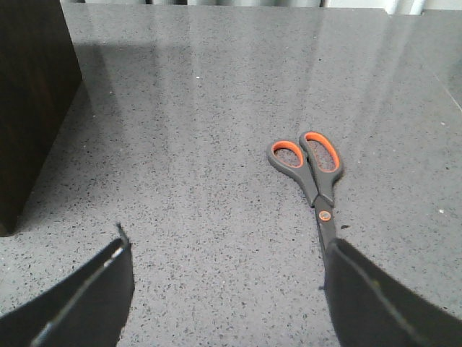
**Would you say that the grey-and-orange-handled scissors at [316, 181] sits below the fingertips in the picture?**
No

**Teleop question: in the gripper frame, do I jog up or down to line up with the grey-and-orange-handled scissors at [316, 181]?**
Down

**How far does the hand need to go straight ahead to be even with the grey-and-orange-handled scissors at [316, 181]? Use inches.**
9.1 in

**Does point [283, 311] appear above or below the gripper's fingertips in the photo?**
Below

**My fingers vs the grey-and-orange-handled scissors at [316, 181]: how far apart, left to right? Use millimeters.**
Right 87 mm

